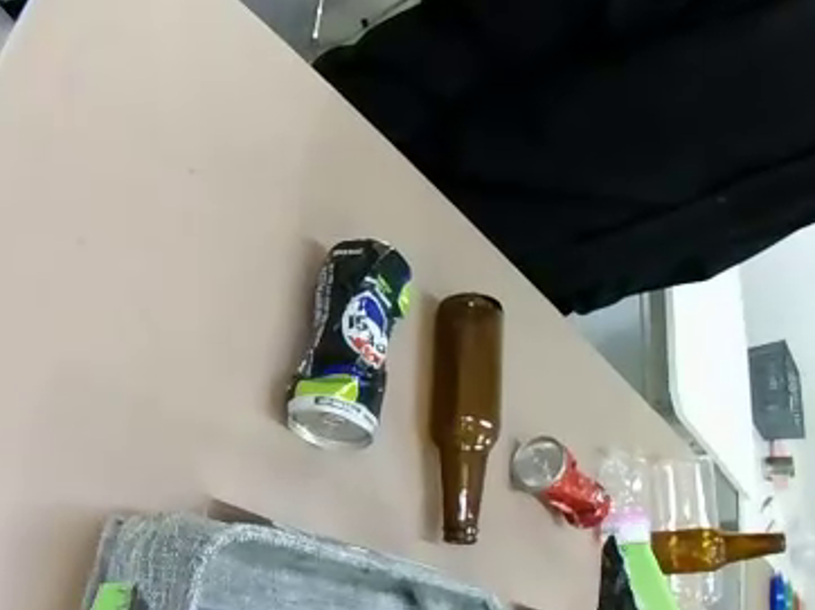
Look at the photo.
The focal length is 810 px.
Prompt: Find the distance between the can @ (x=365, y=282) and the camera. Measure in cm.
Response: Looks like 51.2 centimeters.

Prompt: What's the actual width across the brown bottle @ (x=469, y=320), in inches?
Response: About 2.0 inches, judging by the image.

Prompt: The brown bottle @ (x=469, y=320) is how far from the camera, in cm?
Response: 62.5 centimeters or so.

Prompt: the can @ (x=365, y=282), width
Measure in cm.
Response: I'd say 4.7 centimeters.

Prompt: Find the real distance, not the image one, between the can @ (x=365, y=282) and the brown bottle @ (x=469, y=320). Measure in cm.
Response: roughly 14.2 centimeters

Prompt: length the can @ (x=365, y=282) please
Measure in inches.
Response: It's 5.3 inches long.

